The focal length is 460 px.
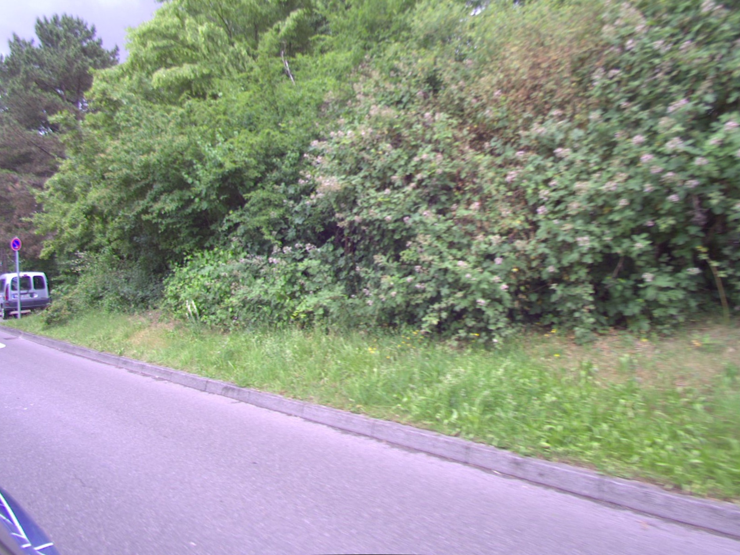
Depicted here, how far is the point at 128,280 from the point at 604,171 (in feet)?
42.2

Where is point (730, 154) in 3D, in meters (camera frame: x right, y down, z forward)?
(3.38, -1.12, 4.30)

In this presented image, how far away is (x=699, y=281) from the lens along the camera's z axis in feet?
15.2

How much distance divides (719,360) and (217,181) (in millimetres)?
7868

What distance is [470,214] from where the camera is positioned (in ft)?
19.4

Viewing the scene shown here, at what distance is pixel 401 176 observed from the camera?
21.8 ft

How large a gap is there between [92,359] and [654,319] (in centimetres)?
951

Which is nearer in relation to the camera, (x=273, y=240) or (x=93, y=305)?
(x=273, y=240)

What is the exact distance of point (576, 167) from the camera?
5.45 m

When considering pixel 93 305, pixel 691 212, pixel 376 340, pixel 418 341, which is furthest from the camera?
pixel 93 305

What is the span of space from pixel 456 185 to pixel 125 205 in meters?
8.67

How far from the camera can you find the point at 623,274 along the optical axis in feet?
16.9

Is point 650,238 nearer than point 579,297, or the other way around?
point 650,238

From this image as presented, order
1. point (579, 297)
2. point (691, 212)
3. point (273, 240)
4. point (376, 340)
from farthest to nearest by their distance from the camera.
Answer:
point (273, 240) > point (376, 340) > point (579, 297) > point (691, 212)

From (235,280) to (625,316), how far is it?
248 inches

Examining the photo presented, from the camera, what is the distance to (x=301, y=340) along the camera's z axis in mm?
7157

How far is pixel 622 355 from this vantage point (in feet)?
15.4

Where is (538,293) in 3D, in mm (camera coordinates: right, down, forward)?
(2028, 191, 5538)

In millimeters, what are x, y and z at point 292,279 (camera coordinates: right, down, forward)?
(-1312, 29, 7871)

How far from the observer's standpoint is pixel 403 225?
6.22 m

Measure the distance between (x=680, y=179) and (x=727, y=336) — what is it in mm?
1555

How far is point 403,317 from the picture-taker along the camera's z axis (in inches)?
250

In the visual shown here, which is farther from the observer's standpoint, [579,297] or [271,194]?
[271,194]
